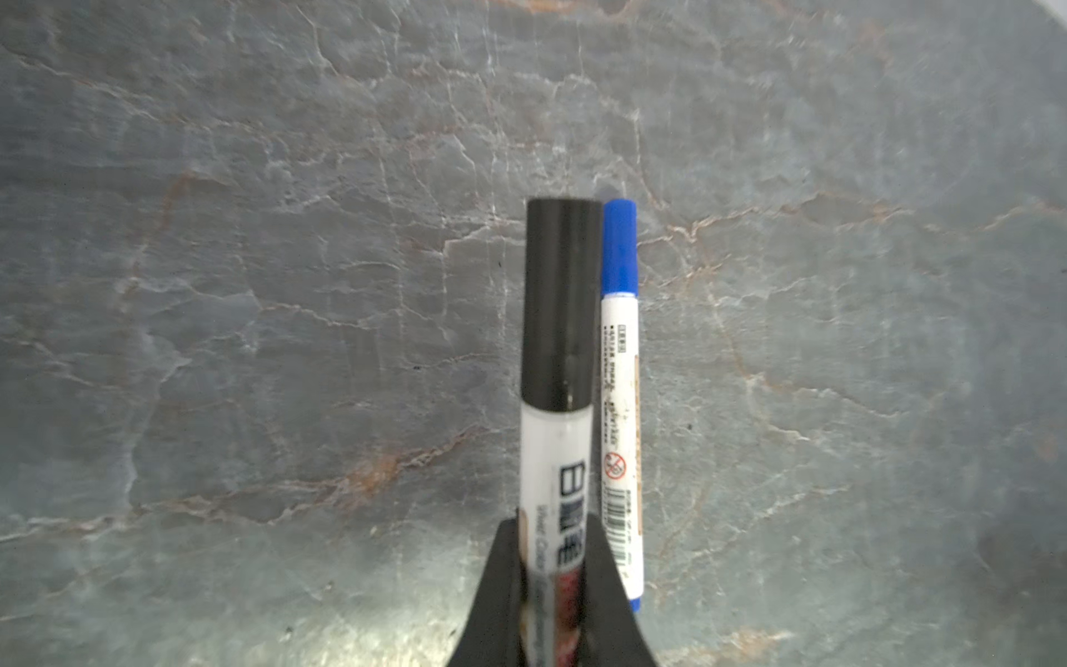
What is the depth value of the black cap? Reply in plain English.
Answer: In camera coordinates, the black cap has a depth of 59 millimetres.
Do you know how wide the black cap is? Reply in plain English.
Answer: The black cap measures 12 millimetres across.
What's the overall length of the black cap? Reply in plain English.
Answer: Tip to tip, the black cap measures about 33 millimetres.
